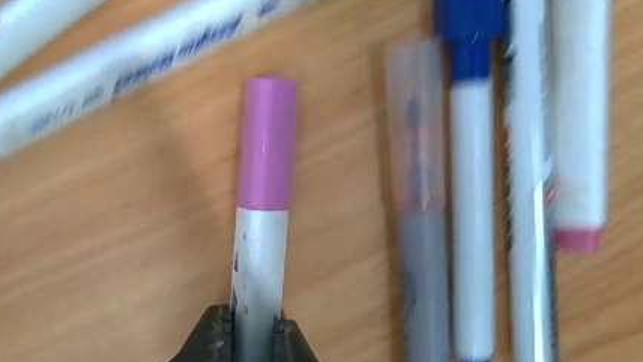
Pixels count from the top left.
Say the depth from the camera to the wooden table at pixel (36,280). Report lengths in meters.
0.152
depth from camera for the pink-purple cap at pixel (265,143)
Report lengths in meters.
0.133
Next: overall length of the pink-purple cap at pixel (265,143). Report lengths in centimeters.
3.0
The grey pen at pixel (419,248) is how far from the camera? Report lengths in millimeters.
142
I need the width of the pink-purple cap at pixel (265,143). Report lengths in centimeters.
1.3
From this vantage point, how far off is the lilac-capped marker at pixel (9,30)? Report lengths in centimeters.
13.1
